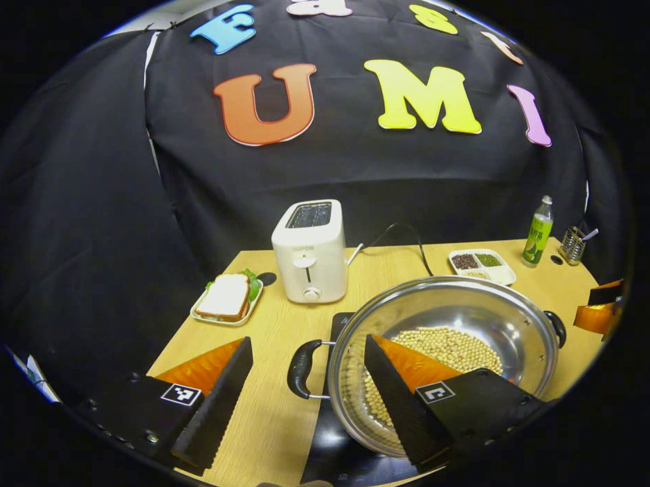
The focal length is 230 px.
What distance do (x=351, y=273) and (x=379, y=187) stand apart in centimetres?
28.8

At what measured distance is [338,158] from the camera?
55.6cm

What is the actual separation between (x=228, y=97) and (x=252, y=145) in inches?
8.04

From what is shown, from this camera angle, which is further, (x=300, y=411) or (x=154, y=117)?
(x=154, y=117)

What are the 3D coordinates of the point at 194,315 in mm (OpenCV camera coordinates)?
(-240, 152, 340)

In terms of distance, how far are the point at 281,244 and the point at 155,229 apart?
1.566 ft

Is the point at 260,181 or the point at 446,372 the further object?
the point at 260,181

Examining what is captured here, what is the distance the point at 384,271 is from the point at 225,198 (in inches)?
19.81

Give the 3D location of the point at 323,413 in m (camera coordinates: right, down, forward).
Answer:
(0.002, 0.209, 0.173)

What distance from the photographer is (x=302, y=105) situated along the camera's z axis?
489 millimetres

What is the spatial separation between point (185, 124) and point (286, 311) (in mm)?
670

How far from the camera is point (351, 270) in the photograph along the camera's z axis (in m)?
0.506

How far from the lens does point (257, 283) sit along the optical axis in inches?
17.44

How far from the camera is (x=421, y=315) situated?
26.2cm

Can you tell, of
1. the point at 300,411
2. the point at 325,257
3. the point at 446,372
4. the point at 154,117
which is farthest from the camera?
the point at 154,117

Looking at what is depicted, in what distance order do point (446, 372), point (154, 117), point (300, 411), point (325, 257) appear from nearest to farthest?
point (446, 372) < point (300, 411) < point (325, 257) < point (154, 117)

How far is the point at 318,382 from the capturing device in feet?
0.794

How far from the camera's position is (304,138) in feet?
1.747

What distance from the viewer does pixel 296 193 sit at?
1.978ft

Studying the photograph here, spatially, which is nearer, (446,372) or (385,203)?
(446,372)

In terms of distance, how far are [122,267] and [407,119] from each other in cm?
91.8

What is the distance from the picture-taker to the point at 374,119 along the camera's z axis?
0.500 m

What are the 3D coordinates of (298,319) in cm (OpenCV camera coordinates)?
(-4.7, 15.4, 36.9)
